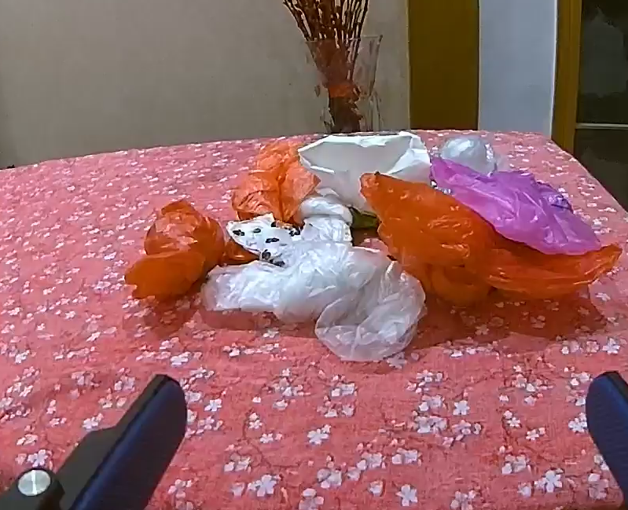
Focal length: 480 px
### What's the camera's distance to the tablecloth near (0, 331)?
about 0.331 metres

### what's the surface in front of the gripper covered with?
It's covered with a pinkish-red cloth with a small white flower print.

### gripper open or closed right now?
open, jaws wide apart

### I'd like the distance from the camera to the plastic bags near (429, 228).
about 0.279 metres

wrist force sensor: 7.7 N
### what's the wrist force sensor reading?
The wrist force sensor reads 7.7 N.

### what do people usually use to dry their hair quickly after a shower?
a hair dryer

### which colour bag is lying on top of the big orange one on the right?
the purple one

